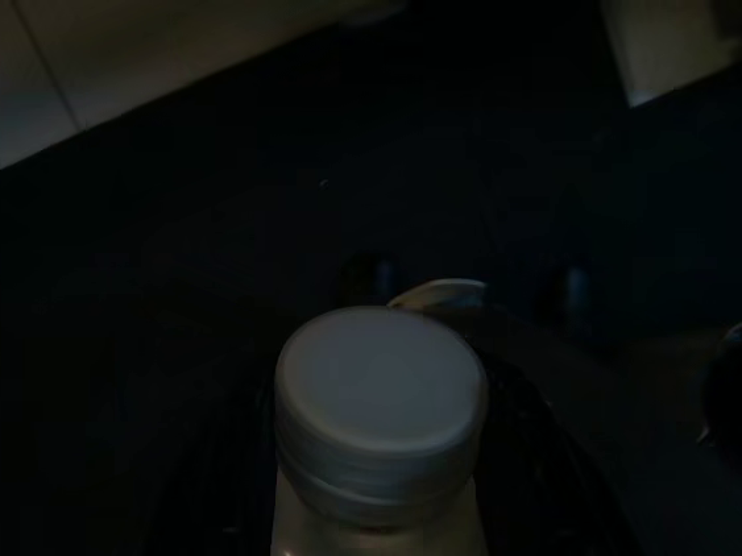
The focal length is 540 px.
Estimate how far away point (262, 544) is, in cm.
7.4
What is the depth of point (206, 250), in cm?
54.4
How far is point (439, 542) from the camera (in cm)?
8.9
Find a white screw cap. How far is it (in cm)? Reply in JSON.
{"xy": [380, 401], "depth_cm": 7.9}
